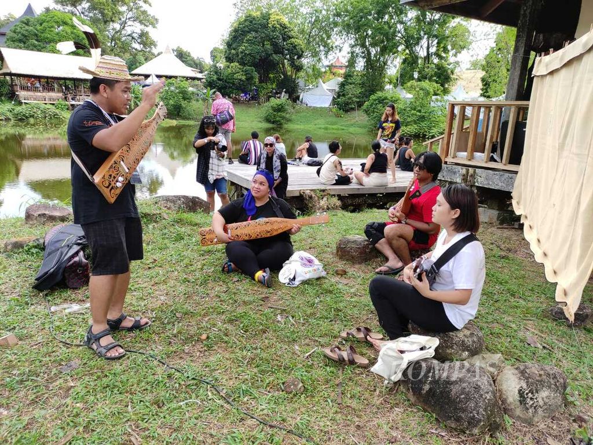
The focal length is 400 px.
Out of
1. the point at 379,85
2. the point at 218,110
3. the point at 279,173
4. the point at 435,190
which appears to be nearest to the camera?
the point at 435,190

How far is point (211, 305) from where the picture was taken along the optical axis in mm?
3482

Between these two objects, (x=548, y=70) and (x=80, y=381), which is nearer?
(x=80, y=381)

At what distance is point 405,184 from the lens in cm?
911

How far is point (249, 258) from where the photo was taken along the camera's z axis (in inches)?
158

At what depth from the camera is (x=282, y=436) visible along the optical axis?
2121 millimetres

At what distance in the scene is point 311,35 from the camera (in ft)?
124

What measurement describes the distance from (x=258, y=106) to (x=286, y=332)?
31.6 m

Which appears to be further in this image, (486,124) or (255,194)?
(486,124)

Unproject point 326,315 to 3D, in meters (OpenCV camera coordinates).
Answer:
(0.25, 0.79, 3.38)

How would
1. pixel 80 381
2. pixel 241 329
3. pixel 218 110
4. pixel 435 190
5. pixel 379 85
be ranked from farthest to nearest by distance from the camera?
pixel 379 85
pixel 218 110
pixel 435 190
pixel 241 329
pixel 80 381

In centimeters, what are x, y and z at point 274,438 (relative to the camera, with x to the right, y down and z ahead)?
(-12, 114, 210)

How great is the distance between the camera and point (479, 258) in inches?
93.4

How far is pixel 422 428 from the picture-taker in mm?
2205

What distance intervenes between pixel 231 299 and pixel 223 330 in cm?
52

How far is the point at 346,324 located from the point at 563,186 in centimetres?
221

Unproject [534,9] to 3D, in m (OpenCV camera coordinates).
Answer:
(3.89, -3.48, 6.49)

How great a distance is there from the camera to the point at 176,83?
29.5m

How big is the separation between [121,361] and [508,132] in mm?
5671

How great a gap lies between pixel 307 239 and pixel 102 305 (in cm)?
322

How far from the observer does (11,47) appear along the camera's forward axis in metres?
32.3

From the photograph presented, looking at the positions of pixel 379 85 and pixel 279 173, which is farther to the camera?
pixel 379 85

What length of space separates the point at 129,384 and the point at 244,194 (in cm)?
683
